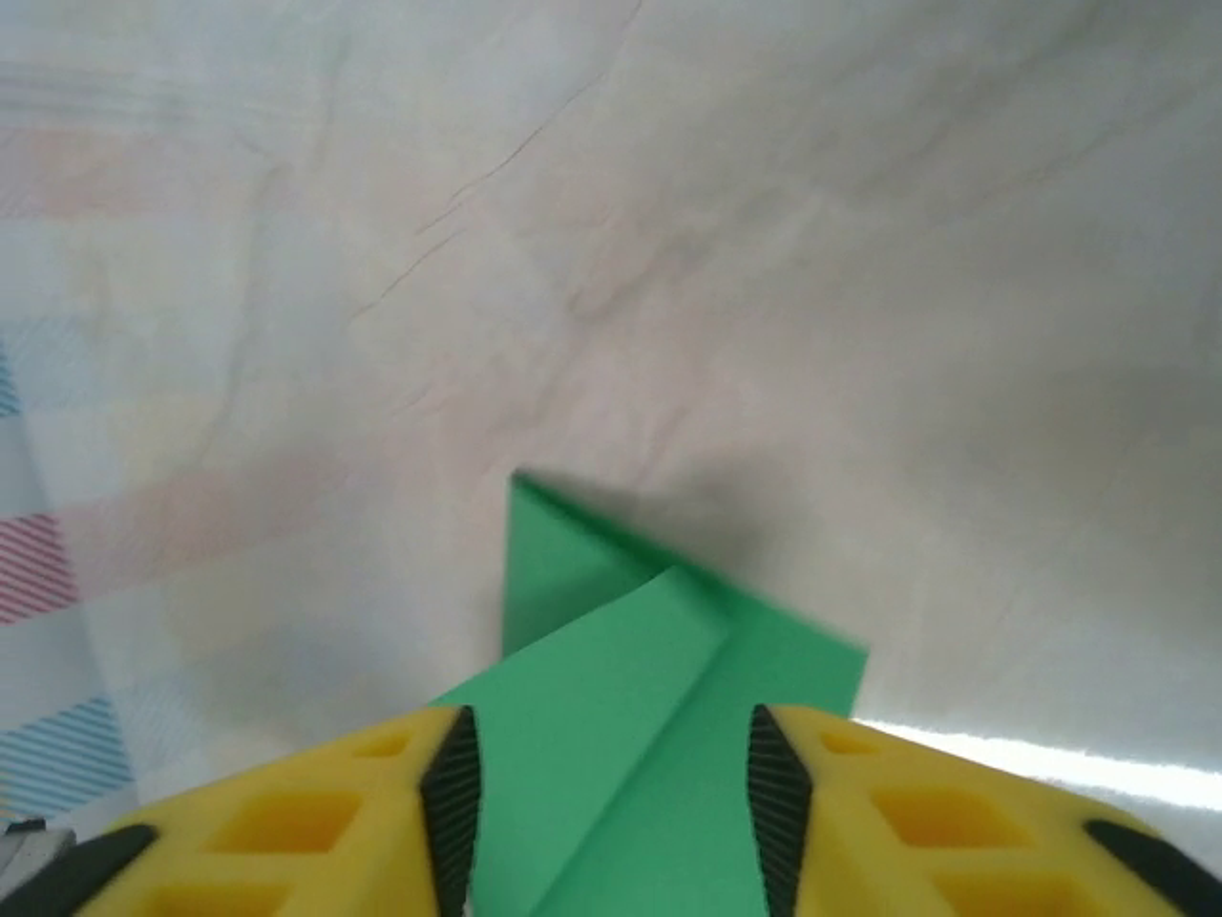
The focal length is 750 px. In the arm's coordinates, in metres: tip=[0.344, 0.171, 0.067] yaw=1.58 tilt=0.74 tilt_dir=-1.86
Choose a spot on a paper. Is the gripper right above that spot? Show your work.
Paper: at (638, 669)
Spot straight below the gripper: (829, 589)
Gap right in the picture ~ -0.037 m
Gap up in the picture ~ -0.027 m
Picture right, in the arm's axes = (cos(yaw), sin(yaw)) = (cos(1.58), sin(1.58)) = (-0.009, 1.000)
Picture up, in the arm's axes = (-sin(yaw), cos(yaw)) = (-1.000, -0.009)
Move = gap right * picture right + gap up * picture up = -0.037 * (-0.009, 1.000) + (-0.027) * (-1.000, -0.009) = (0.027, -0.037) m
Target = tip + move = (0.344, 0.171) + (0.027, -0.037) = (0.371, 0.134) m
Distance to move = sqrt(0.027**2 + (-0.037)**2) = 0.046 m
Lined up (within 0.02 m)? 0.046 >= 0.02, so no
